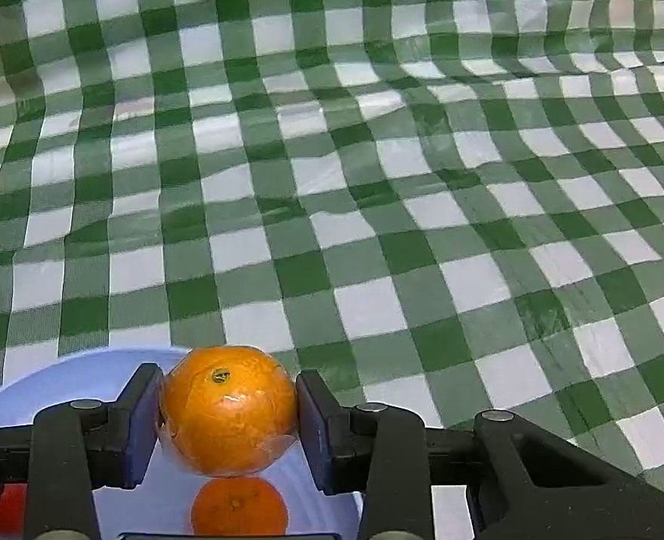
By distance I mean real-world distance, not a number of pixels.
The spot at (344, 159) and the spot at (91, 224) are 17.3 cm apart.
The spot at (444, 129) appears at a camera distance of 39.9 cm.
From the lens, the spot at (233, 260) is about 31.9 cm away.
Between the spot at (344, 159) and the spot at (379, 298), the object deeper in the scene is the spot at (344, 159).
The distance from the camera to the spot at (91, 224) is 33.8 cm.
